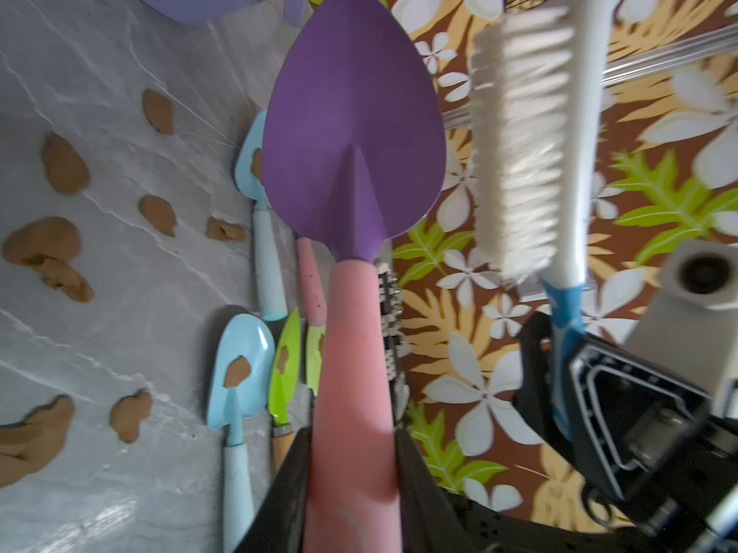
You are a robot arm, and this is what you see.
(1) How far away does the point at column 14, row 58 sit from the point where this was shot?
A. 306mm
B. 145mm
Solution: B
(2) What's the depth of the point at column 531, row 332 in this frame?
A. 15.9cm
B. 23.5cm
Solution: A
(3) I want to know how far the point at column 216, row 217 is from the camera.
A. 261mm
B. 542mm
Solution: A
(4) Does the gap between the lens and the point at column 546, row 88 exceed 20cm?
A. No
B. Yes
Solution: A
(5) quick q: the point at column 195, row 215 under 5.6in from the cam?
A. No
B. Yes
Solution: A
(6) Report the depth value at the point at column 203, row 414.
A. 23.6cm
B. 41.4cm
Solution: A
